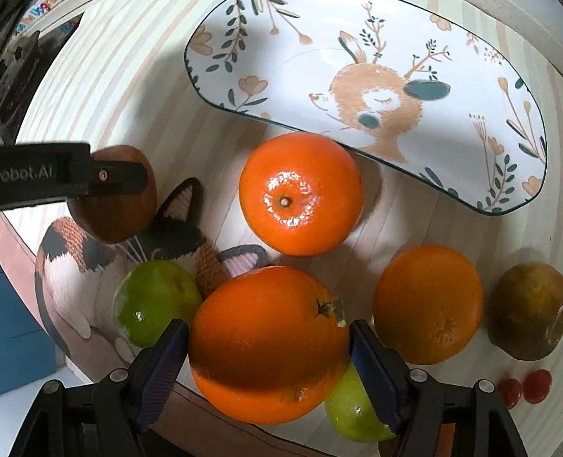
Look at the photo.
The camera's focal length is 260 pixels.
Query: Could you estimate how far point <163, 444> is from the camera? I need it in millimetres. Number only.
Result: 160
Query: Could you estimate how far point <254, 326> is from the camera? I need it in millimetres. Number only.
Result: 82
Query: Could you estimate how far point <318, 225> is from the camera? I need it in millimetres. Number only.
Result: 109
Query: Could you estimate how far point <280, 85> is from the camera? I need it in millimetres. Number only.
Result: 157
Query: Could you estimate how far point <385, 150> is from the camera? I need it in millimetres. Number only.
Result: 133
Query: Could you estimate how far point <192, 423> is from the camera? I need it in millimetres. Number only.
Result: 160
